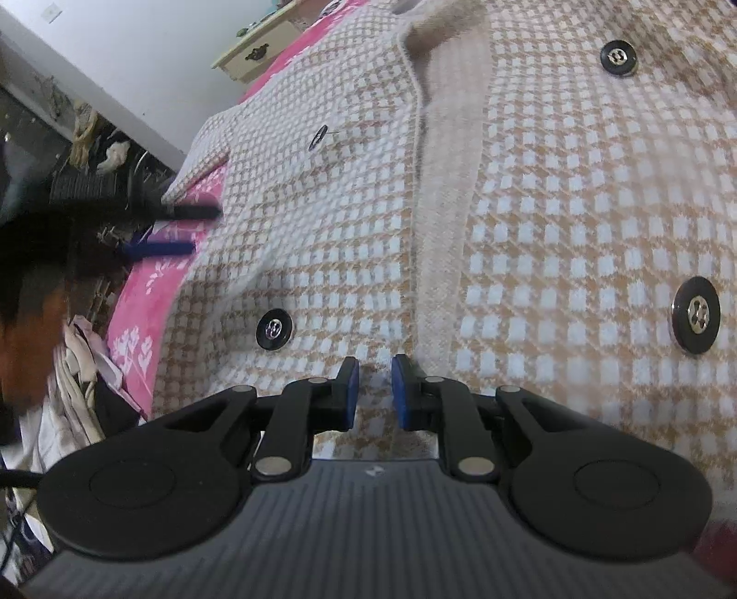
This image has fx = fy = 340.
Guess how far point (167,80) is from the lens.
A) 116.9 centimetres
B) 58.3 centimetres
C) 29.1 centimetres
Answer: A
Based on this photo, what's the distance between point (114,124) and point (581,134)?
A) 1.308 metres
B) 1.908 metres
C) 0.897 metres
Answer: B
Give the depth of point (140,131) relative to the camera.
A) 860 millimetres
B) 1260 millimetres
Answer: B
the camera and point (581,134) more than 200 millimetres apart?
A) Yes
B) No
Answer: B
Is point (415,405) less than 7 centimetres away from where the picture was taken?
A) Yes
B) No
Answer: B
